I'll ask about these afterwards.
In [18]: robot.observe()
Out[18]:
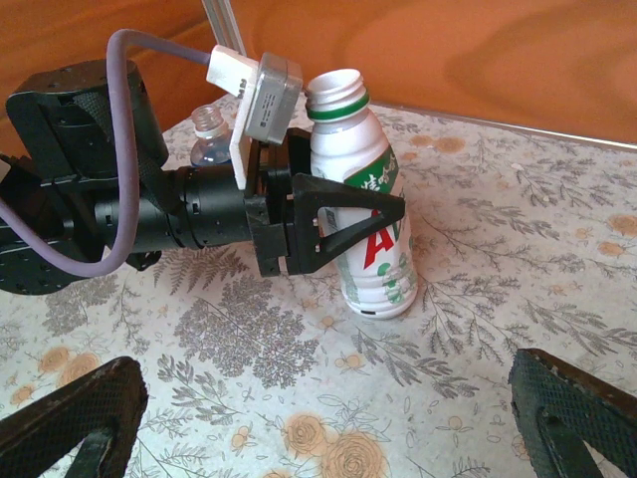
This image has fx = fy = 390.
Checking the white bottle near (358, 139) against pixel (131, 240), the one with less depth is pixel (131, 240).
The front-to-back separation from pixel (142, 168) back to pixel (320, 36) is 46.2 cm.
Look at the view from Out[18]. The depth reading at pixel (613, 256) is 33.8 cm.
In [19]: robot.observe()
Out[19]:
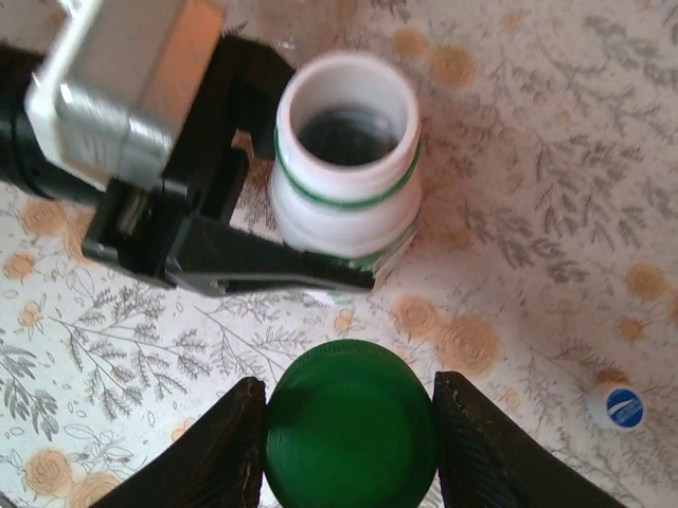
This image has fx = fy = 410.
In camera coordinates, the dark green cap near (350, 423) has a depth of 9.1 cm.
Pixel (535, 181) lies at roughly 31.3 cm from the camera.
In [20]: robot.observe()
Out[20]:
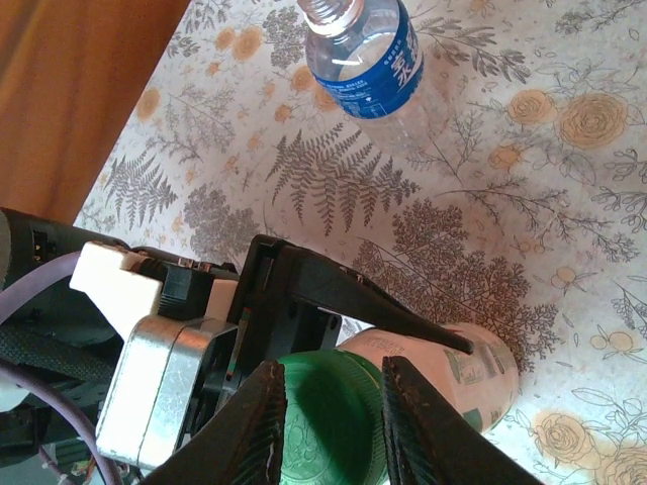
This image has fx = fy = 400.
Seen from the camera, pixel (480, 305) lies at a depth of 27.2 cm.
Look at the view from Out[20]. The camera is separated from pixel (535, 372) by 24.9 cm.
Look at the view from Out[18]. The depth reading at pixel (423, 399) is 28.6 cm.
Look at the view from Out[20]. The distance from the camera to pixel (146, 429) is 10.8 cm.
